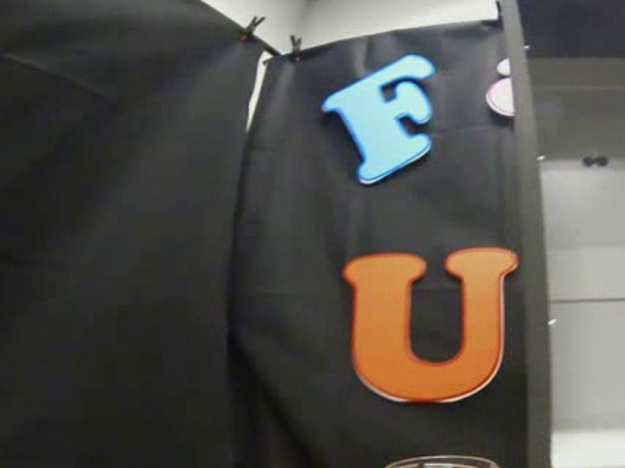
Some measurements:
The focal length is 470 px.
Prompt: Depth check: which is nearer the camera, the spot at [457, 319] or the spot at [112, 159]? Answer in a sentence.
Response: Of the spot at [112, 159] and the spot at [457, 319], the one nearer the lens is the spot at [457, 319].

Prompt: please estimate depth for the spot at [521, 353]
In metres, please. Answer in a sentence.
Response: Relative to the camera, the spot at [521, 353] sits at a depth of 0.634 metres.

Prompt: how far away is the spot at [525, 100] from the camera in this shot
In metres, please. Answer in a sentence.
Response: Looking through the camera, the spot at [525, 100] is about 0.317 metres away.

